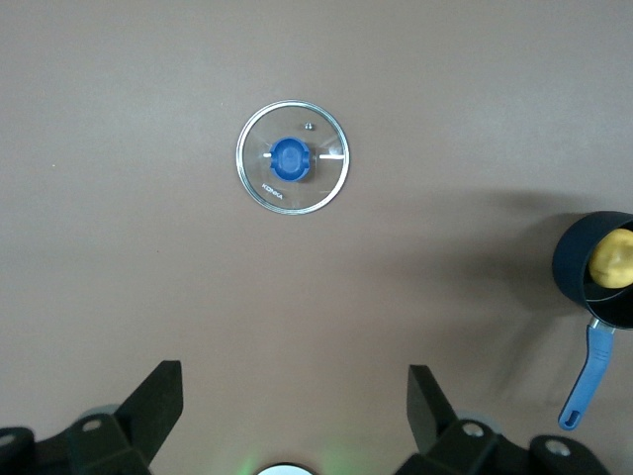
Please compute the straight-line distance between the surface at (283,249) and the surface at (59,332). Measure in centimetres. A rough figure will do. Digits only.
42

The potato near (613,256) is less than 37 cm from camera, true? Yes or no?
no

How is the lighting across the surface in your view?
The light is soft and fairly dim, with a blurry shadow beside the pan on the right.

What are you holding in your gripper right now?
Nothing is held; the gripper's fingers are open and empty.

What's the distance between the surface at (318,63) and the potato near (613,256) (centimetres)? A rough figure will do. Digits only.
52

How far into the scene is the pot near (572,264), counting from the camera (centimetres)? A rough figure will do. Digits only.
57

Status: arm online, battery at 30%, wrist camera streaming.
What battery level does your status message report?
30%

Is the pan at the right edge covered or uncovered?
Uncovered

